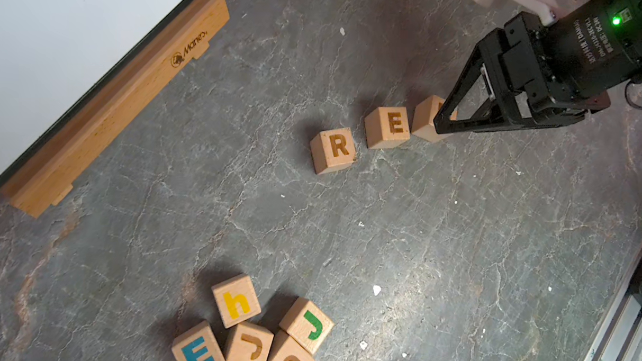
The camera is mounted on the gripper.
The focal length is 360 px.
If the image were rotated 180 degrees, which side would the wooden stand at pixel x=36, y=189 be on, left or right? Right.
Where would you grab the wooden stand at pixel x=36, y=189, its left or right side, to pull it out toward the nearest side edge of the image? Left.
